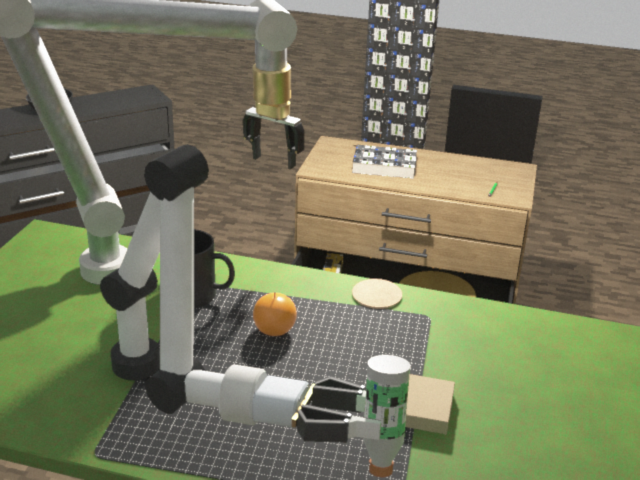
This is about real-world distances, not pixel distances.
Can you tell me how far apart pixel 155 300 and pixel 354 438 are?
1.502 feet

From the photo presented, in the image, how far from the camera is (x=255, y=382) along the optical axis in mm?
1115

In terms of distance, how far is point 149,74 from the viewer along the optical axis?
4685 millimetres

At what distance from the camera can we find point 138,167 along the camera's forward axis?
2744 mm

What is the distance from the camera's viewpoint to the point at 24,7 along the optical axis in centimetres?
127.6

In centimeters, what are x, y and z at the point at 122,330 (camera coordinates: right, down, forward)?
(-28.5, 13.1, 129.7)

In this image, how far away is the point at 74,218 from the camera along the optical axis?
2.692 m

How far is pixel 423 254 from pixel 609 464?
1269mm

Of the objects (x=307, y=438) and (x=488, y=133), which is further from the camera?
(x=488, y=133)

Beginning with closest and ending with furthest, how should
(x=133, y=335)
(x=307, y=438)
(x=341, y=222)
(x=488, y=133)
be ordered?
1. (x=307, y=438)
2. (x=133, y=335)
3. (x=341, y=222)
4. (x=488, y=133)

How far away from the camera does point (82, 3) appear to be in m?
1.323

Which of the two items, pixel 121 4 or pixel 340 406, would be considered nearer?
pixel 340 406

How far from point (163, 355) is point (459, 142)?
8.929ft

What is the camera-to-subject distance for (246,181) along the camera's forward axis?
3.657 m

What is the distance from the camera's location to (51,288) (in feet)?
5.018

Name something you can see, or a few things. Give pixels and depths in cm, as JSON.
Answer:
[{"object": "box", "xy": [429, 404], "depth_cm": 126.5}, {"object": "coaster", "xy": [377, 294], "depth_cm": 153.5}]

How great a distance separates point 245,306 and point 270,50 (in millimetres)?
423

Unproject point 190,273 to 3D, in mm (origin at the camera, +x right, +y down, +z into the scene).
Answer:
(-164, 42, 1135)
